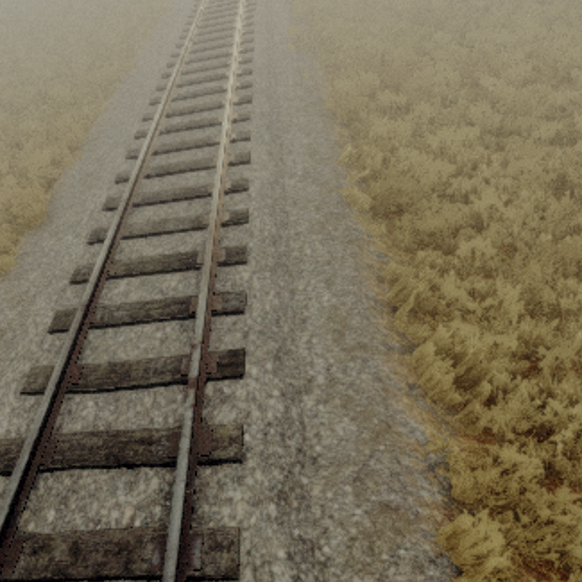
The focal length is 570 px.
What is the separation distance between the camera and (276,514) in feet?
15.1

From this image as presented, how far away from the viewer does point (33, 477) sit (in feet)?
16.0

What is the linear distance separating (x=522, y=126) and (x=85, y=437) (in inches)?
359

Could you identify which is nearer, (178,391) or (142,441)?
(142,441)

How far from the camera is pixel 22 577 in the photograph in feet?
13.5

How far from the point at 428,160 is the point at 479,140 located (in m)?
1.72

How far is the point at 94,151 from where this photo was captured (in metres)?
12.3

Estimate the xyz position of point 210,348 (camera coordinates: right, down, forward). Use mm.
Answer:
(-922, 647, 6299)

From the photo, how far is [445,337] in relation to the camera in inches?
258

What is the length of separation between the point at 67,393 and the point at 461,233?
5807 millimetres

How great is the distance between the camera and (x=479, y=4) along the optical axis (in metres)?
18.0

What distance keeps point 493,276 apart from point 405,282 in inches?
57.0

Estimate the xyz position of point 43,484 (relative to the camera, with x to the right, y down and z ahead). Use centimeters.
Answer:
(-229, 180, 490)

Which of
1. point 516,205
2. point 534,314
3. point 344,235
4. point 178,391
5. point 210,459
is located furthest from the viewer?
point 516,205

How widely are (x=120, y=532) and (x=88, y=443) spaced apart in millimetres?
1104

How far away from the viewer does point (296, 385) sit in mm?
5910

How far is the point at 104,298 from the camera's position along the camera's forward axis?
23.9ft

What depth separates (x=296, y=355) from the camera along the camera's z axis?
6.30m

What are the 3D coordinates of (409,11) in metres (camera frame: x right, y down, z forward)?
(3.16, -7.90, 17.84)

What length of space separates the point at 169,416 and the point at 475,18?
1534 cm

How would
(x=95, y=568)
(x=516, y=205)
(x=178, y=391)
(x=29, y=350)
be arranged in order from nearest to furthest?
1. (x=95, y=568)
2. (x=178, y=391)
3. (x=29, y=350)
4. (x=516, y=205)

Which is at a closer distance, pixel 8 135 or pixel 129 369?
pixel 129 369

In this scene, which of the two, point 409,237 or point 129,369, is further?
point 409,237
